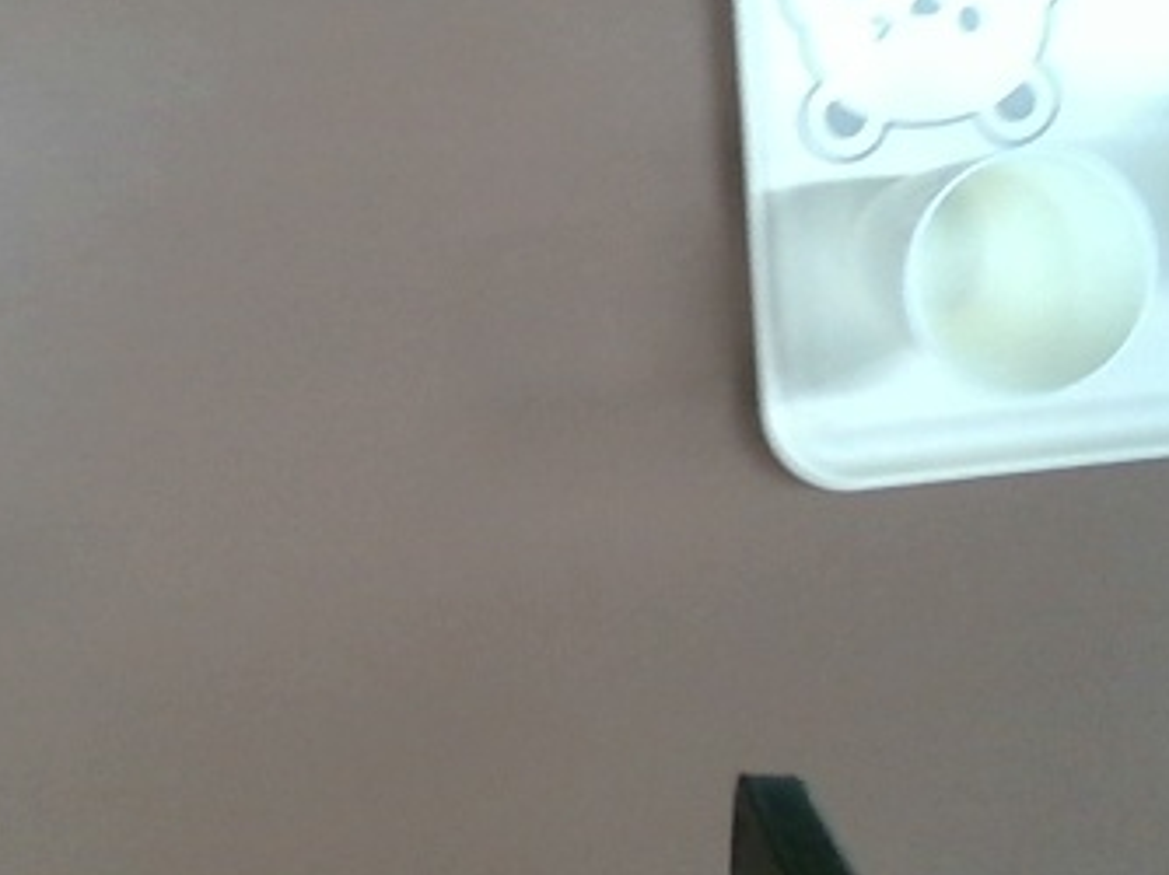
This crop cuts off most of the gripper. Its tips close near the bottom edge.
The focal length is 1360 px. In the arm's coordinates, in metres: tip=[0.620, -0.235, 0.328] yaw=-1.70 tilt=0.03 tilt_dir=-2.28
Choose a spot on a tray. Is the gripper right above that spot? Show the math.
Tray: pixel (1132, 1)
Where the gripper would land: (368, 411)
Gap right in the picture ≈ 0.274 m
Gap up in the picture ≈ 0.141 m
Picture right, in the arm's axes = (cos(yaw), sin(yaw)) = (cos(-1.70), sin(-1.70)) = (-0.129, -0.992)
Picture up, in the arm's axes = (-sin(yaw), cos(yaw)) = (0.992, -0.129)
Move = gap right × picture right + gap up × picture up = 0.274 × (-0.129, -0.992) + 0.141 × (0.992, -0.129) = (0.105, -0.290) m
New position = tip + move = (0.620, -0.235) + (0.105, -0.290) = (0.725, -0.525) m
Length of the move = √(0.105² + (-0.290)²) = 0.308 m
Lined up (within 0.02 m)? 0.308 ≥ 0.02, so no
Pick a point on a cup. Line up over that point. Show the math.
Cup: pixel (1016, 264)
Where the gripper would land: (368, 411)
Gap right in the picture ≈ 0.236 m
Gap up in the picture ≈ 0.049 m
Picture right, in the arm's axes = (cos(yaw), sin(yaw)) = (cos(-1.70), sin(-1.70)) = (-0.129, -0.992)
Picture up, in the arm's axes = (-sin(yaw), cos(yaw)) = (0.992, -0.129)
Move = gap right × picture right + gap up × picture up = 0.236 × (-0.129, -0.992) + 0.049 × (0.992, -0.129) = (0.018, -0.240) m
New position = tip + move = (0.620, -0.235) + (0.018, -0.240) = (0.638, -0.475) m
Length of the move = √(0.018² + (-0.240)²) = 0.241 m
Lined up before moving (within 0.02 m)? 0.241 ≥ 0.02, so no
